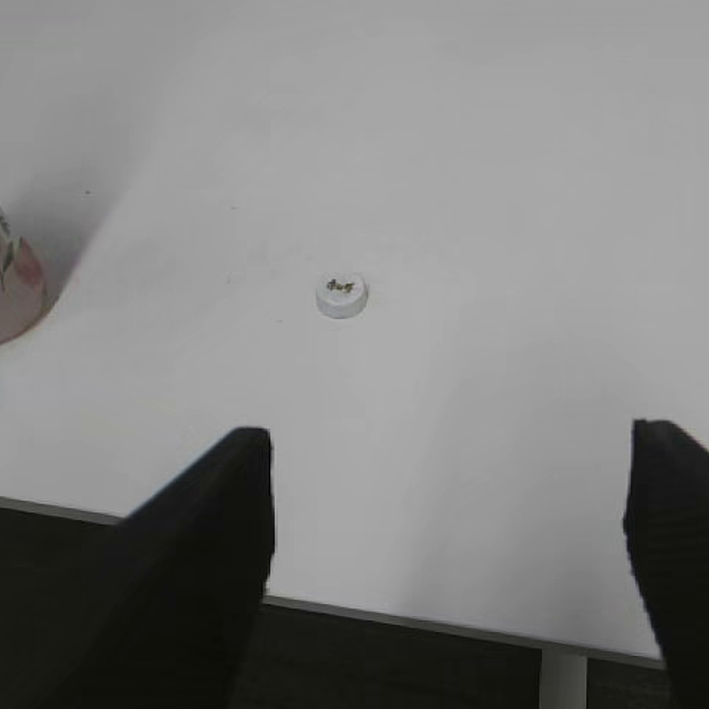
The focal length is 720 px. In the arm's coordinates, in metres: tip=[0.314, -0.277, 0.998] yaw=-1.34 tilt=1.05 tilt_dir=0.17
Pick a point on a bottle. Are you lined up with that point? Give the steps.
Bottle: pixel (18, 299)
Where the gripper would land if lowered vertically: (394, 701)
Gap right in the picture ≈ -0.204 m
Gap up in the picture ≈ 0.191 m
Picture right, in the arm's axes = (cos(yaw), sin(yaw)) = (cos(-1.34), sin(-1.34)) = (0.229, -0.973)
Picture up, in the arm's axes = (-sin(yaw), cos(yaw)) = (0.973, 0.229)
Move = gap right · picture right + gap up · picture up = -0.204 · (0.229, -0.973) + 0.191 · (0.973, 0.229) = (0.139, 0.242) m
New position = tip + move = (0.314, -0.277) + (0.139, 0.242) = (0.453, -0.035) m
Length of the move = √(0.139² + 0.242²) = 0.279 m
Lined up (within 0.02 m)? 0.279 ≥ 0.02, so no
